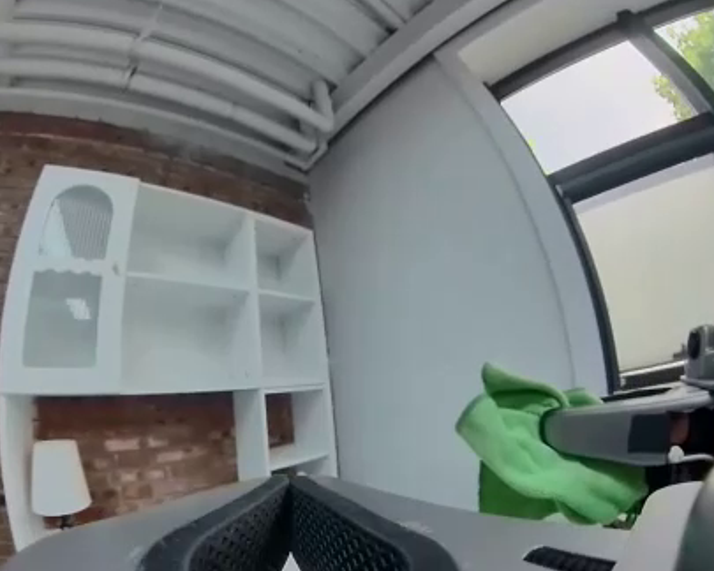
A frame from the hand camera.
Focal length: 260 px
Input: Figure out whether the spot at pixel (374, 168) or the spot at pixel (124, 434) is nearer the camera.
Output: The spot at pixel (124, 434).
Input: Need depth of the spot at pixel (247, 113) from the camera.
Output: 118.5 centimetres.
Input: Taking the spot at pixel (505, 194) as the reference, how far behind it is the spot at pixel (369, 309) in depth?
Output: 26.4 centimetres.
